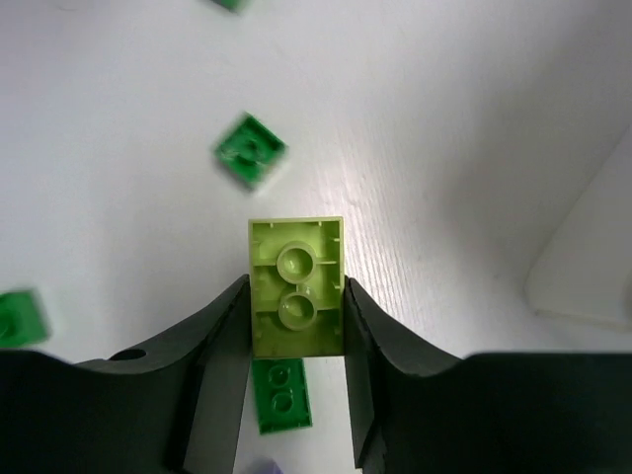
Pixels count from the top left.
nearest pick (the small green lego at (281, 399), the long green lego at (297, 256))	the long green lego
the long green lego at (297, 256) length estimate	4.7 cm
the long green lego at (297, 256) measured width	3.1 cm
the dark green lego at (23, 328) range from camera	21.0 cm
